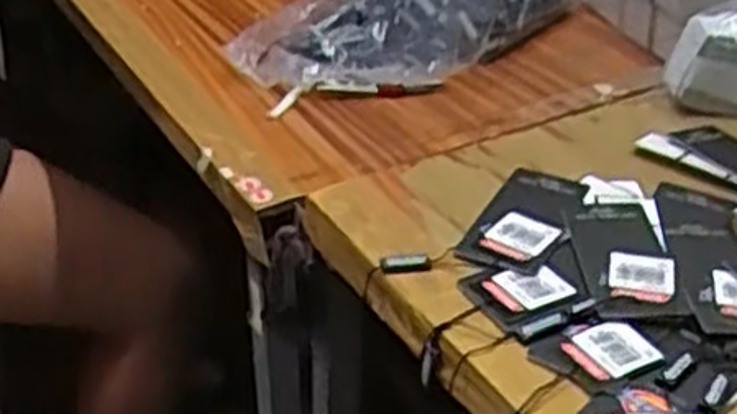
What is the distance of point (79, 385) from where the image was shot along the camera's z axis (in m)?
1.183

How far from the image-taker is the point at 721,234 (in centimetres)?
62.9

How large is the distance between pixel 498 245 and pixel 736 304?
132mm

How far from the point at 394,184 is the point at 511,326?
0.144 m

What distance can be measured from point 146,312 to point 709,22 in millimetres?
665

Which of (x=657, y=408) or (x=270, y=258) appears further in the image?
(x=270, y=258)

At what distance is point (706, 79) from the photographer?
0.744 meters

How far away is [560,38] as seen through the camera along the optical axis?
88.5 centimetres

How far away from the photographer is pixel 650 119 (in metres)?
0.740

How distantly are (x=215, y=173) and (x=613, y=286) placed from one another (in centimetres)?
28.7

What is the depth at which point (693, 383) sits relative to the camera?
1.717ft

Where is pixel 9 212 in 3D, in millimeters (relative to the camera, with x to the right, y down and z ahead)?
(-348, 5, 1044)

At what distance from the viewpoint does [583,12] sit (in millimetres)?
908

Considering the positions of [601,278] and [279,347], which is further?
[279,347]

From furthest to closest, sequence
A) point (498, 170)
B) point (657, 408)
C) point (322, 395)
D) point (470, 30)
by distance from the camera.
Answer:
point (470, 30) → point (322, 395) → point (498, 170) → point (657, 408)

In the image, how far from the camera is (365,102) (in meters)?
0.797

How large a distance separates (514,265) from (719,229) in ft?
0.439

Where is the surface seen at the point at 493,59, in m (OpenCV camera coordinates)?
(0.099, -0.117, 0.850)

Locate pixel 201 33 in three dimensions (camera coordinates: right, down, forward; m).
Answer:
(-0.139, -0.143, 0.887)

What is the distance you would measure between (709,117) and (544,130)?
11.6 centimetres

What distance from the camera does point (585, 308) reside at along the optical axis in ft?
1.854

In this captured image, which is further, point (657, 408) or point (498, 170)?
point (498, 170)

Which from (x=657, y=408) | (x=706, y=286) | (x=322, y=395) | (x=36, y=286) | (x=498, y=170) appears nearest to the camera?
(x=657, y=408)
